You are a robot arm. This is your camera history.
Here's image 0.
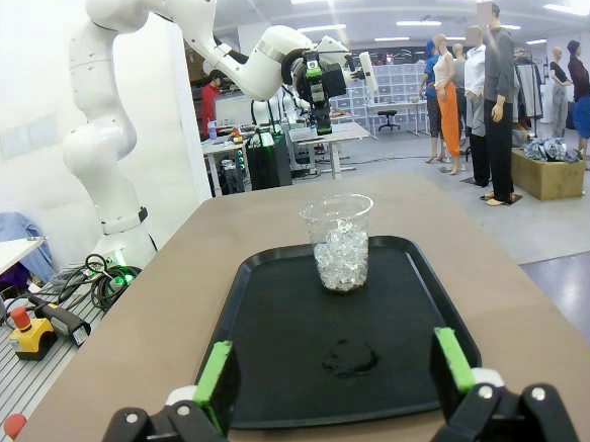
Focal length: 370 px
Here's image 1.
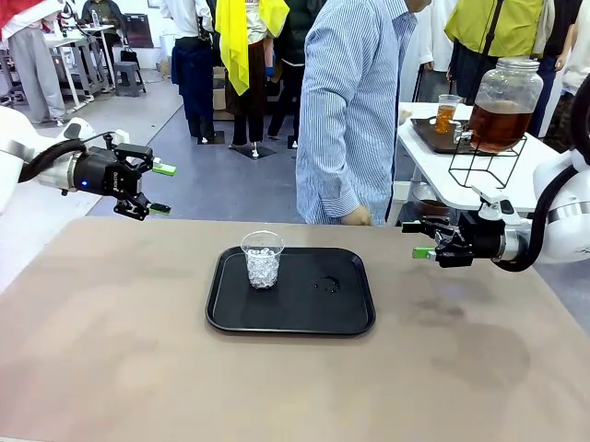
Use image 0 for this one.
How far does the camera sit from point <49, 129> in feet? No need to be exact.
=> 6 feet.
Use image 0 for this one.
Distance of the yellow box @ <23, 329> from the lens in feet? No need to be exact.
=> 2 feet.
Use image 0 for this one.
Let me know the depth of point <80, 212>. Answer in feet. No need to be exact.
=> 7 feet.
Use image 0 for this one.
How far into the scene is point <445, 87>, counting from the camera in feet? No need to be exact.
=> 12 feet.
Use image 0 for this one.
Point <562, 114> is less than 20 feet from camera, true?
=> Yes.
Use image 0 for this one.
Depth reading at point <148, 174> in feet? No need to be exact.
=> 6 feet.
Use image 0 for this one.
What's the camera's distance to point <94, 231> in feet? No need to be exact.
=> 7 feet.
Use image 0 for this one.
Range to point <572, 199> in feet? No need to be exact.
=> 9 feet.
